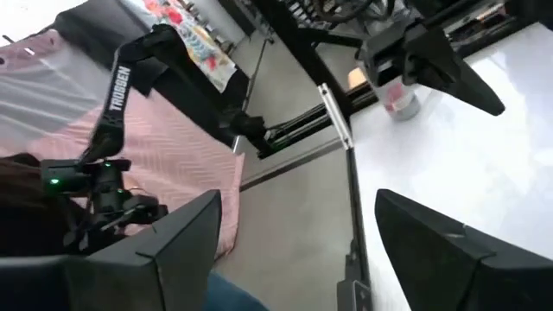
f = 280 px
How far away from the viewer does the surface at (159, 192) sit in meters? 1.86
Compute the depth of the surface at (282, 79) in camera coordinates. Report lengths in meters. 3.38
what depth is the surface at (314, 210) at
Report lengths in meters. 1.76
Estimate the camera's range to the surface at (251, 75). Report lengths in meters. 4.15
If I'm looking through this camera, how far away is the surface at (517, 270) in meters? 0.06
Tell me how far into the scene the surface at (434, 223) sits, measured from the camera. Report lengths in meters. 0.08
